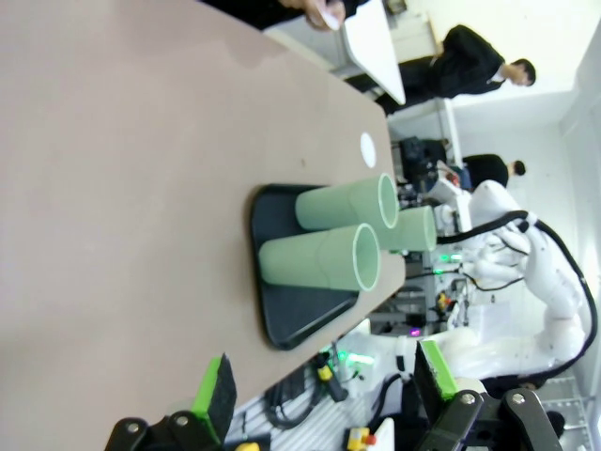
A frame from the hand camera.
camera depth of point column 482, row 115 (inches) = 157.6
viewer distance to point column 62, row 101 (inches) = 10.8
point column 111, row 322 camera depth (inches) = 12.2
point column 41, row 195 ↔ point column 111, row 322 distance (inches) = 5.8
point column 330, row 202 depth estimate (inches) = 20.9
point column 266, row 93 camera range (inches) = 25.7
